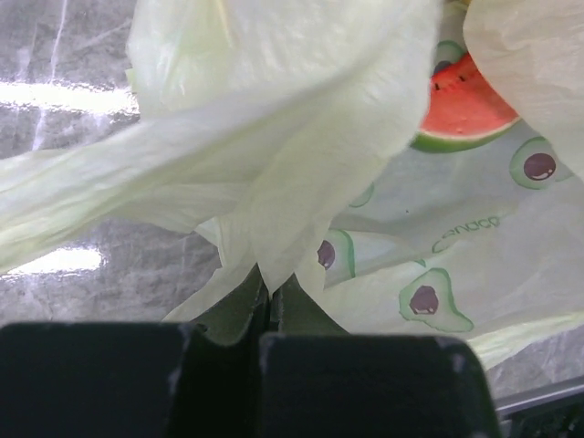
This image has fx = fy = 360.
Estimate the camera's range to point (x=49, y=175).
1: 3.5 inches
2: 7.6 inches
2
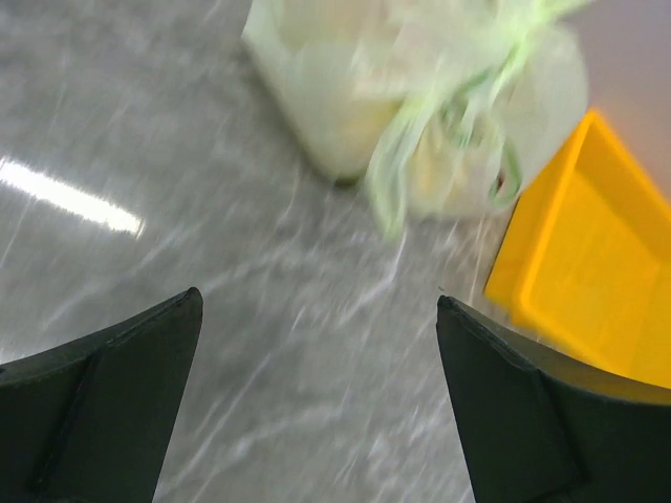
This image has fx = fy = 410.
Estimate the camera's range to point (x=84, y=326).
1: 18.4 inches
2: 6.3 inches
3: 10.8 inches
3
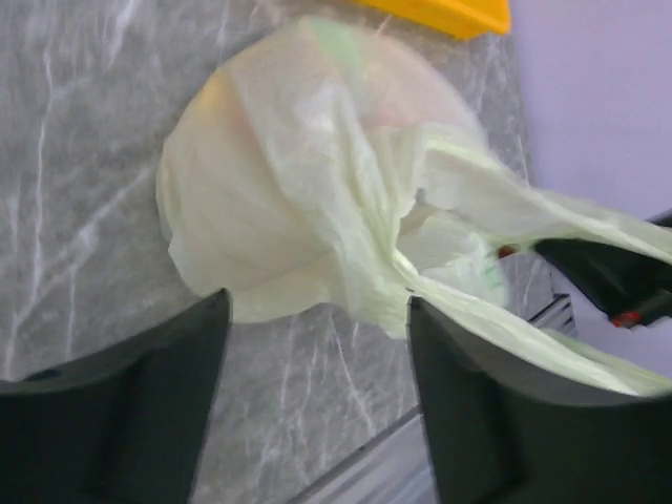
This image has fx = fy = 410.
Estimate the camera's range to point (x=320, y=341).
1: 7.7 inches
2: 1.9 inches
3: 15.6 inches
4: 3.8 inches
3
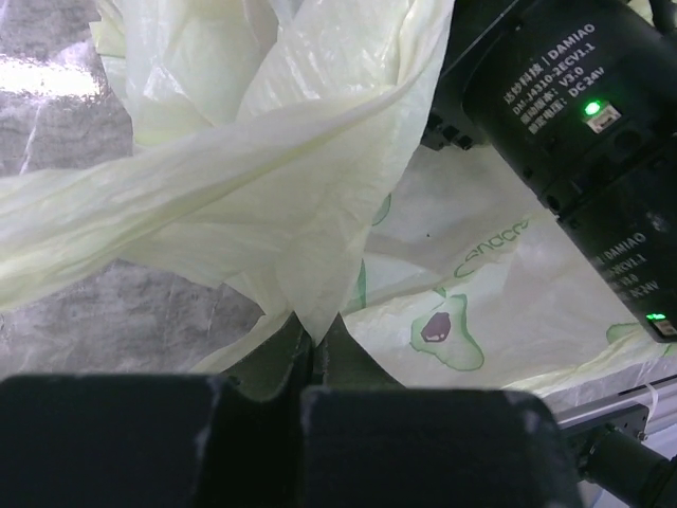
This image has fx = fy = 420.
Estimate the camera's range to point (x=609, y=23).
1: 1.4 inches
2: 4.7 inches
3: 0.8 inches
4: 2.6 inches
2
